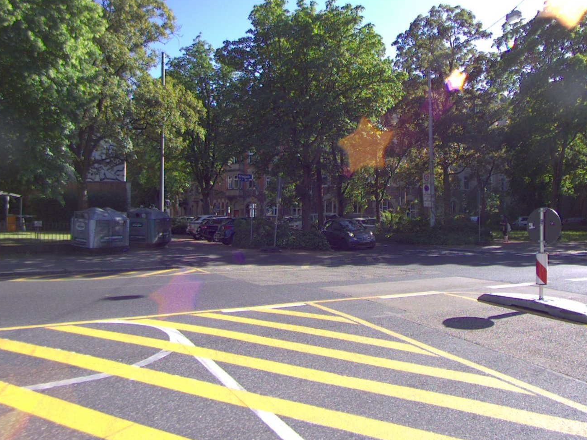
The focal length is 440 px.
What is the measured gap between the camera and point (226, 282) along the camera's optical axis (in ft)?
31.7

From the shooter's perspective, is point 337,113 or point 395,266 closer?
point 395,266

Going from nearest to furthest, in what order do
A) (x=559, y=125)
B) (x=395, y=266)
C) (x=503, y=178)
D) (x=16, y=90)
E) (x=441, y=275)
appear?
(x=441, y=275)
(x=395, y=266)
(x=16, y=90)
(x=559, y=125)
(x=503, y=178)

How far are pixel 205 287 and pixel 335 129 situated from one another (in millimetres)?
11997

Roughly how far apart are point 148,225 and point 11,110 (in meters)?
6.13

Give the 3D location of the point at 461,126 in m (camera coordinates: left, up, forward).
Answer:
(-9.84, 5.28, 25.93)

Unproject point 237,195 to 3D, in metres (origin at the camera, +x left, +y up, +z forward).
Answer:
(7.92, 3.28, 62.44)

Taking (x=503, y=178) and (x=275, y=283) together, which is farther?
(x=503, y=178)

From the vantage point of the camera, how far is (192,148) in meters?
35.6

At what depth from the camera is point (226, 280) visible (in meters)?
9.98

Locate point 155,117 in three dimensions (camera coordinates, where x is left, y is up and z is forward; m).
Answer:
(6.37, 4.57, 20.44)

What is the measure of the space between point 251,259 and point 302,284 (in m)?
6.53

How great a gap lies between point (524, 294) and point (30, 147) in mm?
16154

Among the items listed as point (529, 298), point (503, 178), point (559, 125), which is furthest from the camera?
point (503, 178)

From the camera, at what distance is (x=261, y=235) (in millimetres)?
19573

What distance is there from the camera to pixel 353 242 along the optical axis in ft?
70.8

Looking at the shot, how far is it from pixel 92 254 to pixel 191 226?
531 inches

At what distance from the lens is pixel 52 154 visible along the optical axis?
1765 cm

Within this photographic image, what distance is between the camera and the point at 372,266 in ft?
43.1

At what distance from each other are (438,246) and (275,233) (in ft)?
25.4

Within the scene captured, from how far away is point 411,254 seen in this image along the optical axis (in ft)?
56.3

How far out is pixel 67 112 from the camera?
654 inches

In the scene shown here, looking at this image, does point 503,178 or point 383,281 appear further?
point 503,178
